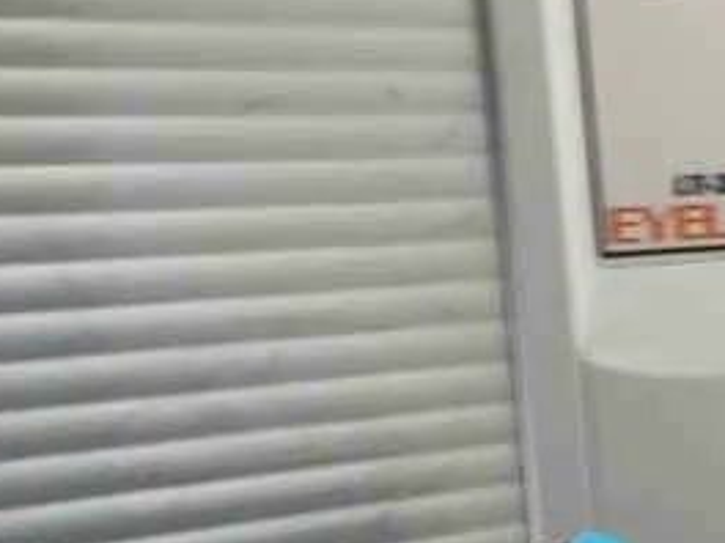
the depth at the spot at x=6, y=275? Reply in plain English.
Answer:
17.8 cm, roughly.
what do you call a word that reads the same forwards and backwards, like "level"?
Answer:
It's called a palindrome.
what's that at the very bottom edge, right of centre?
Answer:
a bright blue rounded shape, mostly cut off
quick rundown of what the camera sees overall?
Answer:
It's a blurry close-up of pale grey equipment. A ribbed, shutter-like panel with horizontal slats fills most of the left side, next to a smooth vertical frame. On the right is part of a flat panel with cut-off orange lettering, and a small bright blue shape pokes in at the bottom edge.
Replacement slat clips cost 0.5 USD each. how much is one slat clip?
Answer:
One slat clip costs 0.5 USD.
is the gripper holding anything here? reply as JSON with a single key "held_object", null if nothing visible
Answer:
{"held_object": null}
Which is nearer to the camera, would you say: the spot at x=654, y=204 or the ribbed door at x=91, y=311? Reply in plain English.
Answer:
The ribbed door at x=91, y=311, by the look of it.
